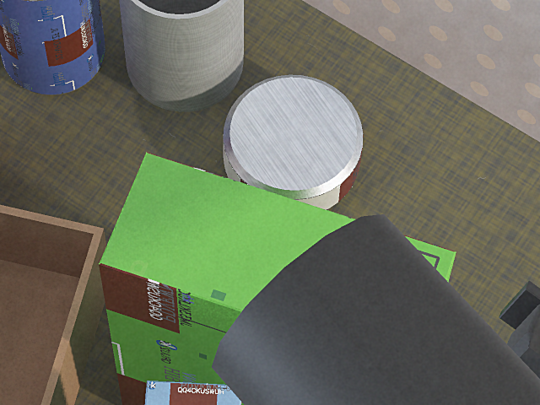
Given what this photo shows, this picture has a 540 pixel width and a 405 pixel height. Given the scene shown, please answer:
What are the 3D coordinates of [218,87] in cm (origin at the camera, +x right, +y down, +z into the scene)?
(-3.2, -7.2, 116.7)

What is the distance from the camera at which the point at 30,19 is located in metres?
1.097

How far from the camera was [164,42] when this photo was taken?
1105 mm

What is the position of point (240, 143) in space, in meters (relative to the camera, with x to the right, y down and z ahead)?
(-0.018, -0.036, 1.133)

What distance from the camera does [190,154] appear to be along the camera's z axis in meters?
1.168

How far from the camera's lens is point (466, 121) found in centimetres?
118.2

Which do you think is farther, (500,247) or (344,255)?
(500,247)

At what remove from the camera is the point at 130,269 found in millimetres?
902

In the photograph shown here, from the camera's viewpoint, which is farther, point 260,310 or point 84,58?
point 84,58

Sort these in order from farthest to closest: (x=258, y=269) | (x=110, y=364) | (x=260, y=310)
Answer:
(x=110, y=364), (x=258, y=269), (x=260, y=310)

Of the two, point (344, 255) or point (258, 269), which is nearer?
point (344, 255)

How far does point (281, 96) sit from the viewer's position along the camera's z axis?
1.147m

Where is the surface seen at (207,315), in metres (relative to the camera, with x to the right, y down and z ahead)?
(-0.030, 0.055, 0.915)

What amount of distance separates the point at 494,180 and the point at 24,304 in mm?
298

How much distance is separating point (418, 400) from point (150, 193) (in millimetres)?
377

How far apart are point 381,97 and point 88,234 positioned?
229 millimetres

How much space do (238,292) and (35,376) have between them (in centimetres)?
24.5

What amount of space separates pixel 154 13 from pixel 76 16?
0.057m

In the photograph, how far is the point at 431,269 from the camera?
60.0 centimetres

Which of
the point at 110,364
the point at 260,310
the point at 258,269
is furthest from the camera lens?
the point at 110,364

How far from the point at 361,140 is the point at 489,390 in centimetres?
58.0

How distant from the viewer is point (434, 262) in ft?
2.973

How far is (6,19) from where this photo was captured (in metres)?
1.109
